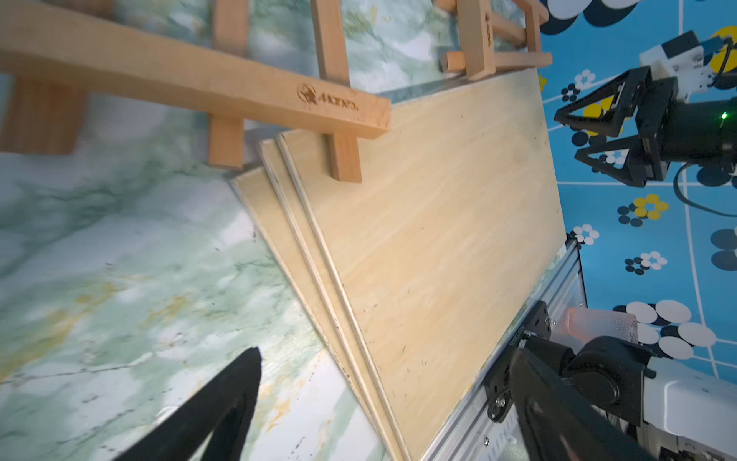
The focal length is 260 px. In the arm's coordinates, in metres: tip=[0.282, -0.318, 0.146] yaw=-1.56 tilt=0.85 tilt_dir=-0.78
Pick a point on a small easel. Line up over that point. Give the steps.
Small easel: at (480, 23)
Spot straight below the gripper: (276, 302)
Error right in the image ≈ 0.206 m
Error up in the image ≈ 0.279 m
Image right, in the arm's axes = (cos(yaw), sin(yaw)) = (cos(-1.56), sin(-1.56)) = (0.011, -1.000)
Image up, in the arm's axes = (-sin(yaw), cos(yaw)) = (1.000, 0.011)
Move = error right · image right + error up · image up = 0.206 · (0.011, -1.000) + 0.279 · (1.000, 0.011) = (0.281, -0.203) m
Goal = tip + move = (0.282, -0.318) + (0.281, -0.203) = (0.563, -0.521) m
Distance to move = √(0.281² + (-0.203)²) = 0.347 m
Lined up before the move (within 0.02 m)? 0.347 ≥ 0.02, so no
